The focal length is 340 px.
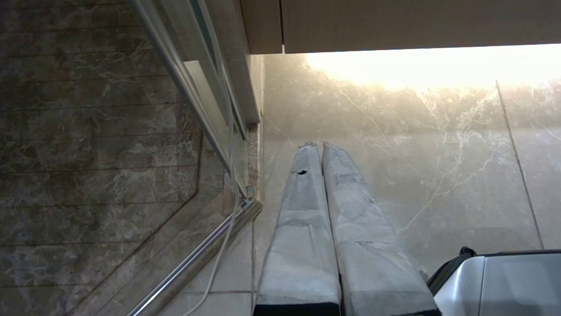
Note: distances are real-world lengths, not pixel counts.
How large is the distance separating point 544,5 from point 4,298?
1007mm

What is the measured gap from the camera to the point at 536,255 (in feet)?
1.309

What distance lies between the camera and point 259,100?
71.6 centimetres

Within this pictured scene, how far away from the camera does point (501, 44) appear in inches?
22.36

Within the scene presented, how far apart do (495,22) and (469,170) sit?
307mm

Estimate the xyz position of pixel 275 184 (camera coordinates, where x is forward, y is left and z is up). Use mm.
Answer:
(714, 13, -56)

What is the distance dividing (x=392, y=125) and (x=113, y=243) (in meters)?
0.618

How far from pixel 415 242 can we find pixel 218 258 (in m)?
0.385

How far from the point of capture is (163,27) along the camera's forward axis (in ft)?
0.850

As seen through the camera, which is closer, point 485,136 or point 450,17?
point 450,17

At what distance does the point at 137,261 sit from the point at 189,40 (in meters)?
0.451

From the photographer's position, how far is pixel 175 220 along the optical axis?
65.1 cm

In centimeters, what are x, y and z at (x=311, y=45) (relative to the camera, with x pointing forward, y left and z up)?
(57.5, -4.9, 18.6)

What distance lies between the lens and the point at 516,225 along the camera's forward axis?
674mm

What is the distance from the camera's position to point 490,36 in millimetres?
565

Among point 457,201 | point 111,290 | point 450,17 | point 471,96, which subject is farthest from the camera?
point 471,96

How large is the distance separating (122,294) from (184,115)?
374mm

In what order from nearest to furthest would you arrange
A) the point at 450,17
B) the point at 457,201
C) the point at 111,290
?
the point at 450,17
the point at 111,290
the point at 457,201

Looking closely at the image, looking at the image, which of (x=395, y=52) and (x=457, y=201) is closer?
(x=457, y=201)

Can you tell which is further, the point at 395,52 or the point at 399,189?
the point at 395,52

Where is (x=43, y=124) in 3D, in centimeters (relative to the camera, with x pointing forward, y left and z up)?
(74.7, 51.3, 7.1)

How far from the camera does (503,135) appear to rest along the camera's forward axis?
75.0 cm

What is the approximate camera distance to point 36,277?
0.614m
